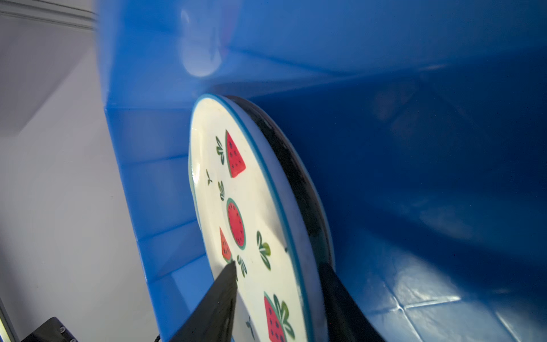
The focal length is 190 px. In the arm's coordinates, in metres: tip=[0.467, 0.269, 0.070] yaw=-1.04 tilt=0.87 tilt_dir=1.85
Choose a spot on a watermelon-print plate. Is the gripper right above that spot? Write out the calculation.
Watermelon-print plate: pixel (249, 215)
Spot straight below the gripper: (278, 271)
Error right in the picture ≈ -0.027 m
Error up in the picture ≈ 0.017 m
Picture right, in the arm's axes = (cos(yaw), sin(yaw)) = (cos(-1.04), sin(-1.04)) = (0.506, -0.862)
Picture up, in the arm's axes = (-sin(yaw), cos(yaw)) = (0.862, 0.506)
Move = error right * picture right + error up * picture up = -0.027 * (0.506, -0.862) + 0.017 * (0.862, 0.506) = (0.001, 0.032) m
Goal = tip + move = (0.467, 0.269) + (0.001, 0.032) = (0.468, 0.301) m
Length of the move = sqrt(0.001^2 + 0.032^2) = 0.032 m
Lined up (within 0.02 m)? 0.032 >= 0.02, so no
